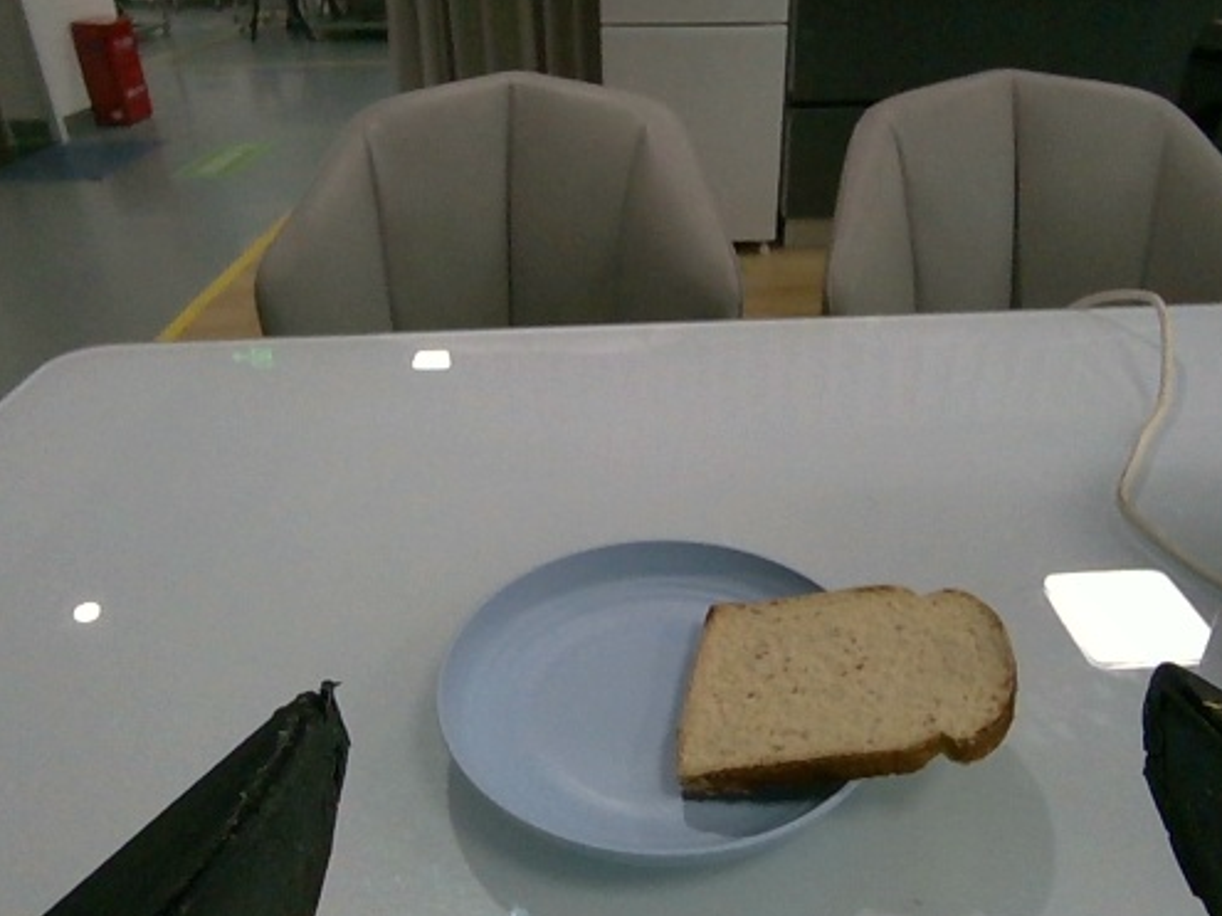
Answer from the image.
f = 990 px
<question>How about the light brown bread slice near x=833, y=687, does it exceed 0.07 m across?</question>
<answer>yes</answer>
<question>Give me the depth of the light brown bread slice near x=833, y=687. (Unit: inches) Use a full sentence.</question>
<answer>The light brown bread slice near x=833, y=687 appears at a camera distance of 15.8 in.</answer>
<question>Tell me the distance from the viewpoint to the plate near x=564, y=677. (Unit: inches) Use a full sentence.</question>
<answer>The plate near x=564, y=677 is at a depth of 18.4 in.</answer>
